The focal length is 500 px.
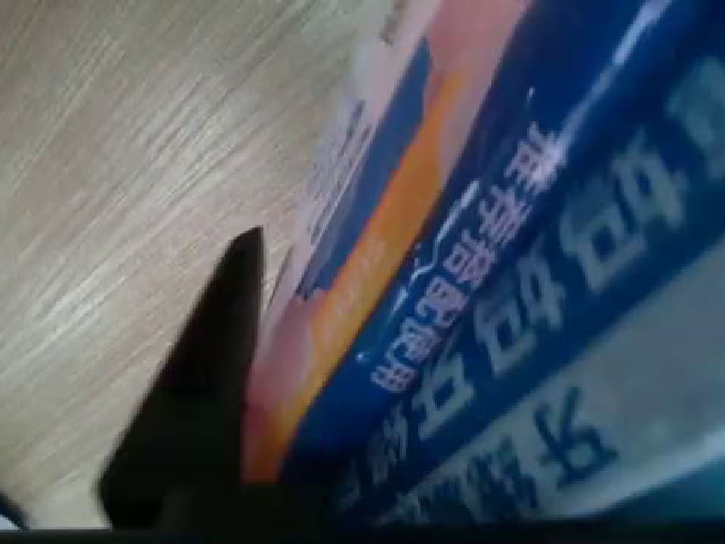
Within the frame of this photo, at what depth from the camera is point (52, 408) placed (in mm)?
237

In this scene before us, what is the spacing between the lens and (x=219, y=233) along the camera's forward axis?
0.595 ft

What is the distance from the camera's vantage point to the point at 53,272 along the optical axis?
0.672 feet

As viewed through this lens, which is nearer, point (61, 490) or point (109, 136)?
point (109, 136)

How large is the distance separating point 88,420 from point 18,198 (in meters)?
0.113

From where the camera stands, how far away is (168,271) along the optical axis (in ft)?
0.631

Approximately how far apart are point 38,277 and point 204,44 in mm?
131

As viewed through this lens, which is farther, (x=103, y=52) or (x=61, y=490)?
(x=61, y=490)

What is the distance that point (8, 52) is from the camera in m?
0.170

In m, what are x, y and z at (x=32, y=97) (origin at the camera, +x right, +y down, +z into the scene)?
(-0.125, -0.066, 0.176)

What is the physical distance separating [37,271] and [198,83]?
0.118 metres

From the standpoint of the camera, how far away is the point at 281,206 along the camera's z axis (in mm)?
172

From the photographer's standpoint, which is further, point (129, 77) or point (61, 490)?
point (61, 490)

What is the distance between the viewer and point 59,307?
8.31 inches

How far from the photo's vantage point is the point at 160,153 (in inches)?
6.85

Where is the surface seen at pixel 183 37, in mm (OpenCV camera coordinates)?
(-59, -77, 157)

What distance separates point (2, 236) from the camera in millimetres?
203

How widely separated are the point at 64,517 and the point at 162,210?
0.208m

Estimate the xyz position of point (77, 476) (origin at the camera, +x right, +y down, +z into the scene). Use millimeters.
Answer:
(-153, 111, 252)

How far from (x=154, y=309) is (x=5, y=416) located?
5.12 inches

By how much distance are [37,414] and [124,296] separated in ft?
0.334
